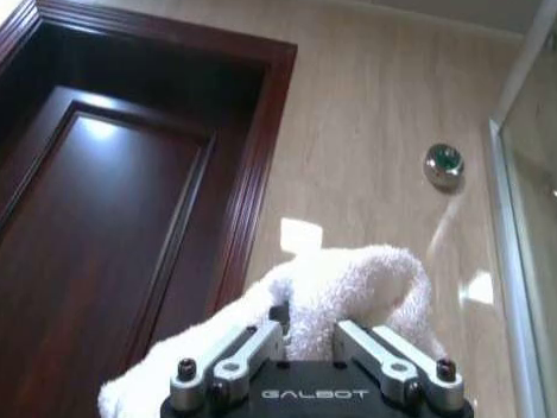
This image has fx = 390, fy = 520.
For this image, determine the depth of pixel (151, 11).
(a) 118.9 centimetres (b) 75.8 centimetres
(a) 118.9 centimetres
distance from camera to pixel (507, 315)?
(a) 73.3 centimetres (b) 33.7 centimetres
(a) 73.3 centimetres
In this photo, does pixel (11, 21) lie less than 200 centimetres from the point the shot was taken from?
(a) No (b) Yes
(b) Yes
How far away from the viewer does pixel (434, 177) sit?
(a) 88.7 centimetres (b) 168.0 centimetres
(a) 88.7 centimetres
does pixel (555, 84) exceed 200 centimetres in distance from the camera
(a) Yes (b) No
(b) No
